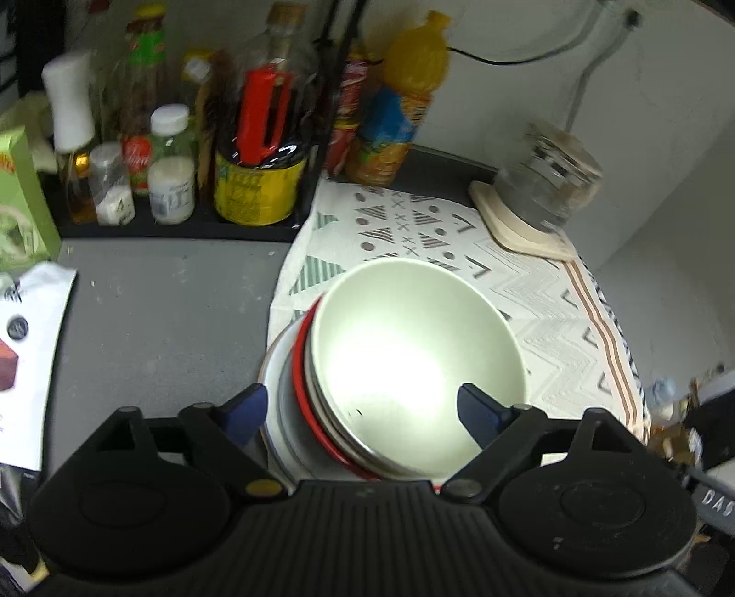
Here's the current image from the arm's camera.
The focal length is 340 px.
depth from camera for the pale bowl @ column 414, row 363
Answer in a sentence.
It's roughly 256 mm from the lens.
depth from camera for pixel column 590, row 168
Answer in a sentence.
It's roughly 390 mm from the lens.
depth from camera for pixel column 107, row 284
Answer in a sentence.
It's roughly 280 mm from the lens.
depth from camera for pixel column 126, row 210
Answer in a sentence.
It's roughly 299 mm from the lens.
